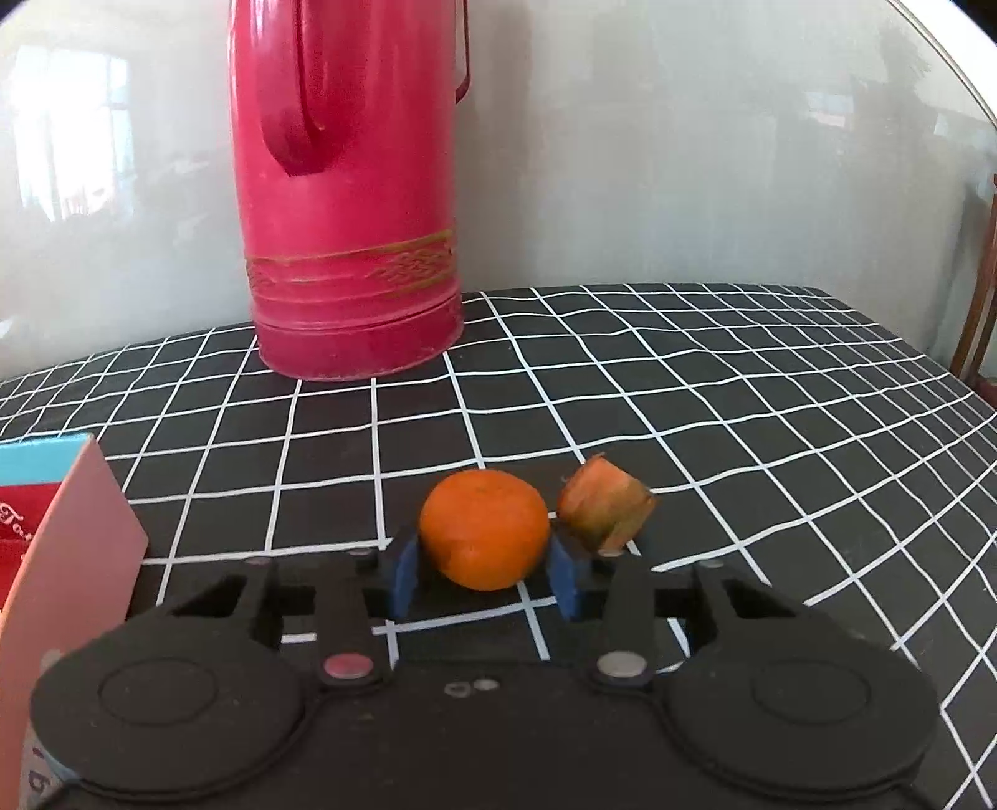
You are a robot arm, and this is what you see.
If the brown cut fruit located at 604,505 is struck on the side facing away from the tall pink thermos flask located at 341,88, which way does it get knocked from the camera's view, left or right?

Left

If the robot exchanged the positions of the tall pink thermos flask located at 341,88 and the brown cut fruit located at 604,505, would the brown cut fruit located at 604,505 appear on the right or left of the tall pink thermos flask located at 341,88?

Left

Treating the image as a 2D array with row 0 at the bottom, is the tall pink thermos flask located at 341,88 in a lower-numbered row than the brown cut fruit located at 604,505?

No

